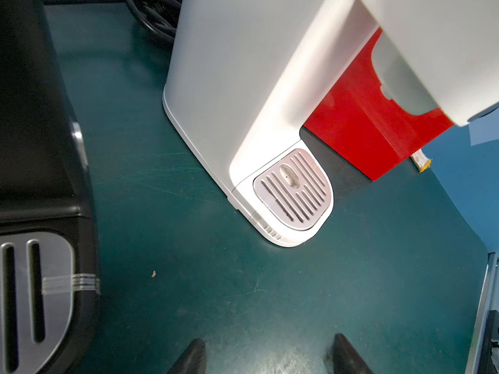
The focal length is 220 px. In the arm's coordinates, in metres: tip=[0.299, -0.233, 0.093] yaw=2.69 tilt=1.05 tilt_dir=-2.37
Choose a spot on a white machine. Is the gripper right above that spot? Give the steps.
White machine: pixel (262, 56)
Spot straight below the gripper: (212, 327)
Error right in the picture ≈ -0.018 m (as if seen from straight overhead; perspective puts the point's pixel right of the landing spot)
Error up in the picture ≈ 0.129 m
Picture right, in the arm's axes = (cos(yaw), sin(yaw)) = (cos(2.69), sin(2.69)) = (-0.900, 0.436)
Picture up, in the arm's axes = (-sin(yaw), cos(yaw)) = (-0.436, -0.900)
Move = error right * picture right + error up * picture up = -0.018 * (-0.900, 0.436) + 0.129 * (-0.436, -0.900) = (-0.040, -0.124) m
New position = tip + move = (0.299, -0.233) + (-0.040, -0.124) = (0.259, -0.357) m
Length of the move = sqrt((-0.040)^2 + (-0.124)^2) = 0.130 m
Lined up (within 0.02 m)? 0.130 >= 0.02, so no
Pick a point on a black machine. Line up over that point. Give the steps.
Black machine: pixel (26, 260)
Spot straight below the gripper: (212, 327)
Error right in the picture ≈ -0.103 m
Error up in the picture ≈ 0.028 m
Picture right, in the arm's axes = (cos(yaw), sin(yaw)) = (cos(2.69), sin(2.69)) = (-0.900, 0.436)
Picture up, in the arm's axes = (-sin(yaw), cos(yaw)) = (-0.436, -0.900)
Move = error right * picture right + error up * picture up = -0.103 * (-0.900, 0.436) + 0.028 * (-0.436, -0.900) = (0.080, -0.070) m
New position = tip + move = (0.299, -0.233) + (0.080, -0.070) = (0.379, -0.303) m
Length of the move = sqrt(0.080^2 + (-0.070)^2) = 0.106 m
Lined up before the move (within 0.02 m)? 0.106 >= 0.02, so no
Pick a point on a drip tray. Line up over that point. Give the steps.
Drip tray: pixel (292, 187)
Spot straight below the gripper: (212, 327)
Error right in the picture ≈ 0.061 m
Error up in the picture ≈ 0.114 m
Picture right, in the arm's axes = (cos(yaw), sin(yaw)) = (cos(2.69), sin(2.69)) = (-0.900, 0.436)
Picture up, in the arm's axes = (-sin(yaw), cos(yaw)) = (-0.436, -0.900)
Move = error right * picture right + error up * picture up = 0.061 * (-0.900, 0.436) + 0.114 * (-0.436, -0.900) = (-0.105, -0.076) m
New position = tip + move = (0.299, -0.233) + (-0.105, -0.076) = (0.194, -0.309) m
Length of the move = sqrt((-0.105)^2 + (-0.076)^2) = 0.130 m
Lined up before the move (within 0.02 m)? 0.130 >= 0.02, so no
